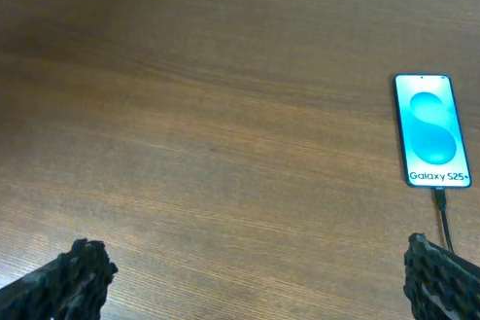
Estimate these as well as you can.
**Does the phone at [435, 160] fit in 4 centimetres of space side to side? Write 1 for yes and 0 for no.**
0

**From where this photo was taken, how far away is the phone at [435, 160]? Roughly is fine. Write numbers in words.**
thirty-nine centimetres

